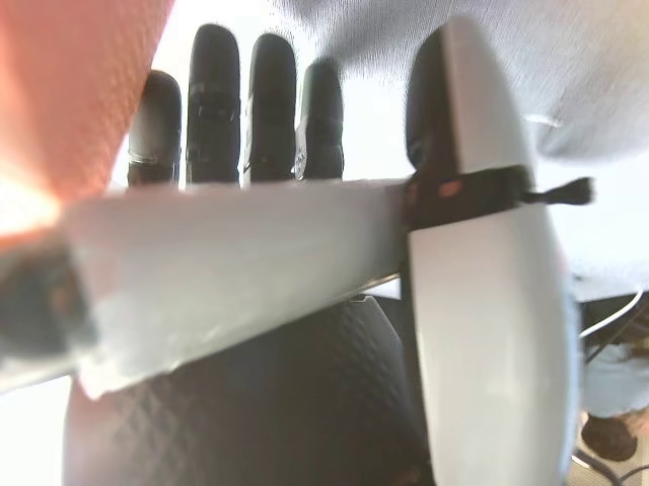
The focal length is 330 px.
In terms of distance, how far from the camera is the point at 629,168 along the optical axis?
158 mm

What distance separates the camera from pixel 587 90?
119 millimetres

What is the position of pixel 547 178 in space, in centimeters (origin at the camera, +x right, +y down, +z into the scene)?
(12.8, -4.8, 18.3)

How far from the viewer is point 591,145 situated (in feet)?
0.483

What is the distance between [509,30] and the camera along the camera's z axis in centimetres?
10.6

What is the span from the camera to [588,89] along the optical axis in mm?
119

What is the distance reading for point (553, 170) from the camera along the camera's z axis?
6.85 inches

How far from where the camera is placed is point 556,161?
165mm

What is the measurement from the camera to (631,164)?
155mm

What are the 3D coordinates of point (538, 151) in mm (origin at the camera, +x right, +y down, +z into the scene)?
(109, -56, 161)

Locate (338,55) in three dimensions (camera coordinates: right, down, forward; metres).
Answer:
(0.005, -0.085, 0.131)

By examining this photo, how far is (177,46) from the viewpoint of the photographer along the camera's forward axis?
14.0cm
